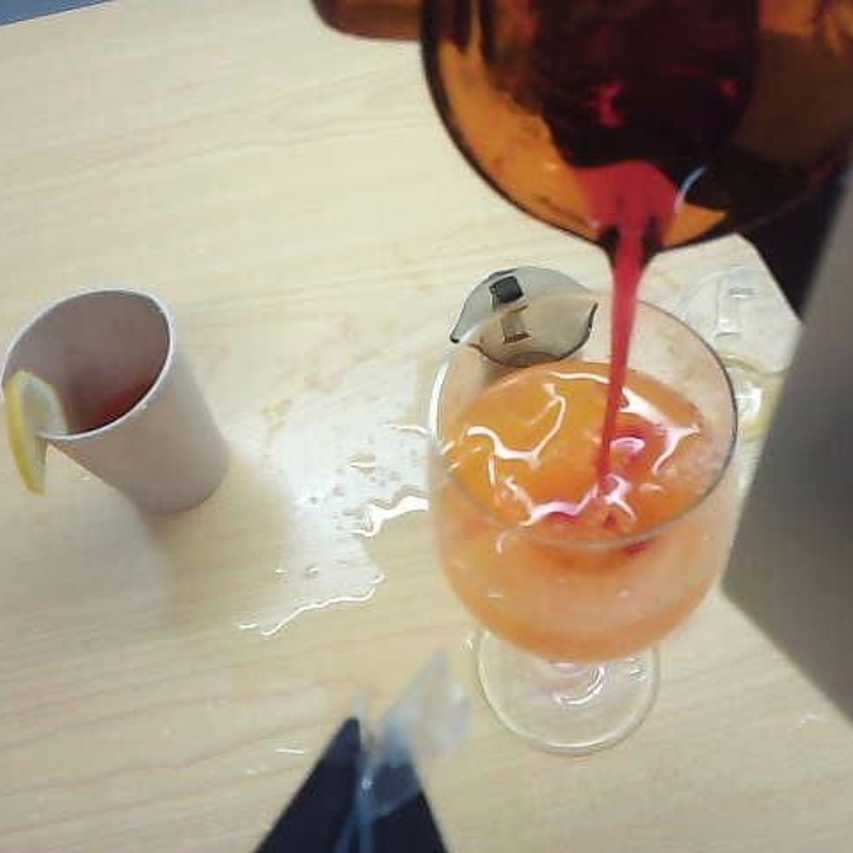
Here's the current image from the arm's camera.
What's the sideways correction so the jaws line up with the goblet located at (585, 516)? A rough figure will do. Answer in a sentence.
Answer: I need to move sideways to line up with the goblet located at (585, 516), and the move is 41 mm to the right.
How far ahead of the fingertips, along the gripper's axis, is the cup located at (663, 87)? A rough figure will do. Answer in a sentence.
Answer: Along where the gripper points, the separation between its tips and the cup located at (663, 87) is 47 mm.
I'm aiming for the cup located at (663, 87): left or right from here? Answer in a sentence.
Answer: In the photo, the cup located at (663, 87) is found to the right of the gripper.
The cup located at (663, 87): does the gripper go up or down in its camera picture to point straight at it? Answer in a sentence.
Answer: To be aimed dead at the cup located at (663, 87), I should move in my camera view up.
In the direction the gripper is pointing, how far off is the goblet located at (585, 516)? A rough figure will do. Answer in a sentence.
Answer: Along where the gripper points, the separation between its tips and the goblet located at (585, 516) is 93 mm.
